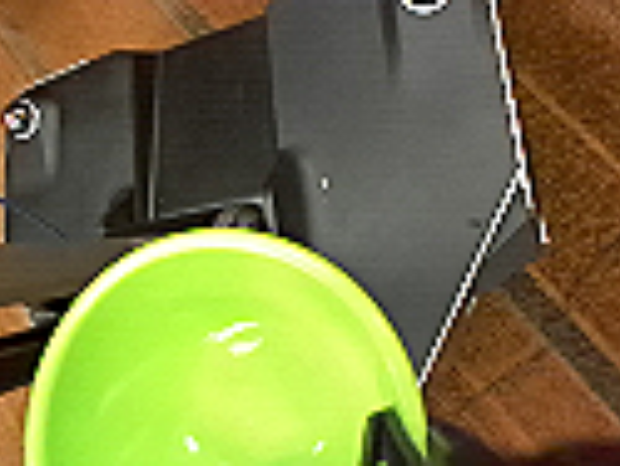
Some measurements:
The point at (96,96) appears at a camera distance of 601 mm.
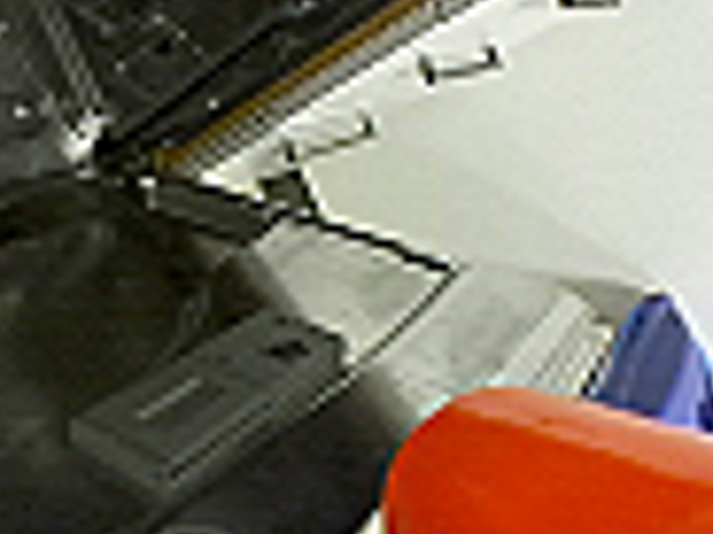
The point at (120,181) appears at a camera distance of 857 mm.
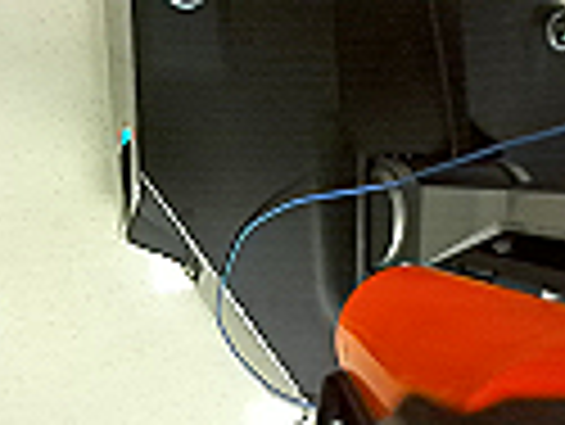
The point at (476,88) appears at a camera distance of 551 mm.
